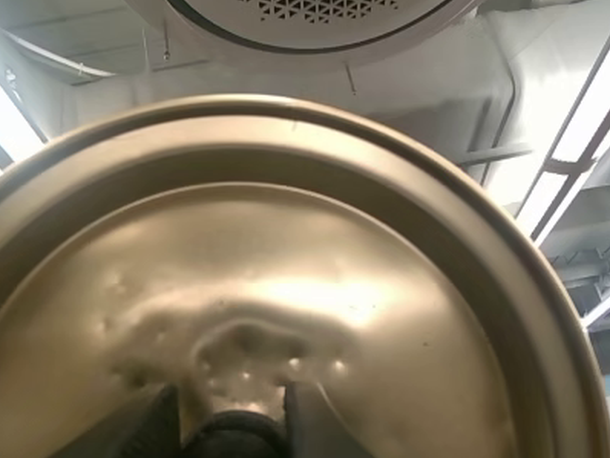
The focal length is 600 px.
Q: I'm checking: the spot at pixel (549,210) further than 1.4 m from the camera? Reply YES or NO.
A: YES
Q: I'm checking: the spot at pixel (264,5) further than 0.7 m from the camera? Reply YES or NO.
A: YES
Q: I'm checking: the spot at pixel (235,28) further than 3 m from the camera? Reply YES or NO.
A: NO
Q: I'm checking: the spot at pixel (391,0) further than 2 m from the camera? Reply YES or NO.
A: NO
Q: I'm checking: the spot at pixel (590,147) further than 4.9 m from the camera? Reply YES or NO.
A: NO
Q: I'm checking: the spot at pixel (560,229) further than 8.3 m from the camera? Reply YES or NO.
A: NO
